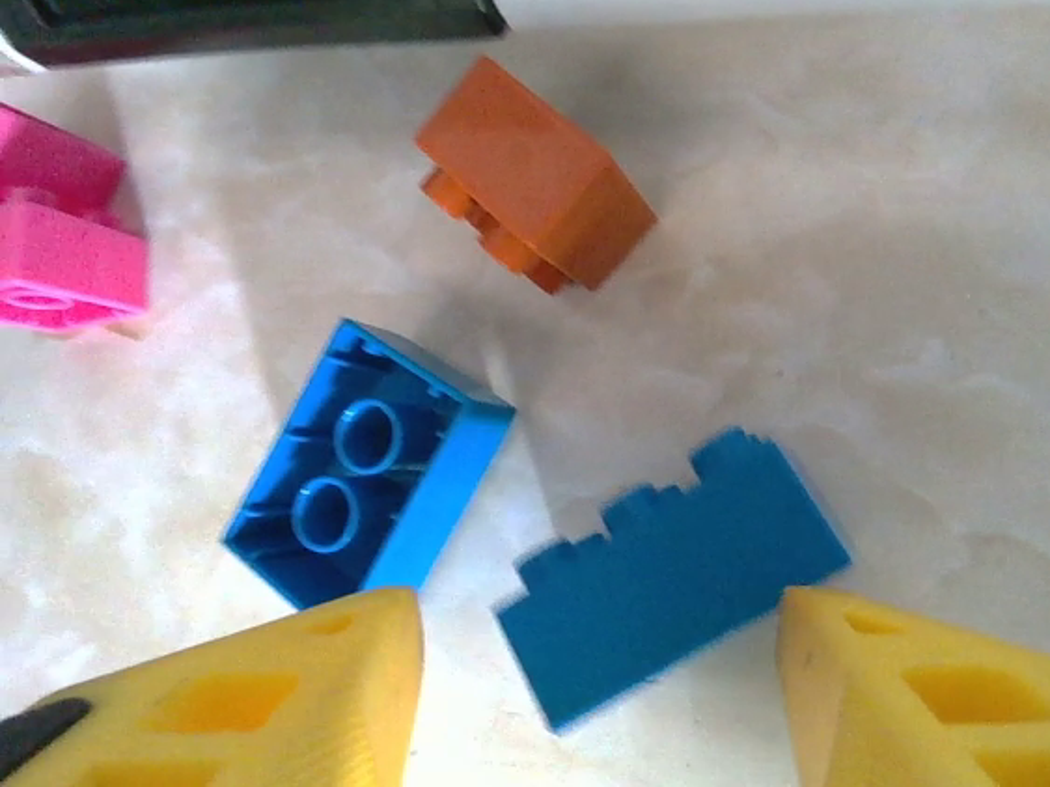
Sweeping across the image from its left edge, which of the orange lego seen at (556, 213) or the small blue plastic brick seen at (386, 442) would the gripper draw level with first?
Answer:
the small blue plastic brick
Scanning the image left to right, which of the small blue plastic brick seen at (386, 442) or the orange lego seen at (556, 213) would the arm reach last?
Answer:
the orange lego
Trimming the picture strip by strip from its top, does the small blue plastic brick seen at (386, 442) survive longer than the orange lego seen at (556, 213)?
Answer:
yes
Suppose a haze effect is added that grows stronger toward the bottom of the picture; which of the small blue plastic brick seen at (386, 442) or the orange lego seen at (556, 213) looks hazier?
Answer:
the small blue plastic brick
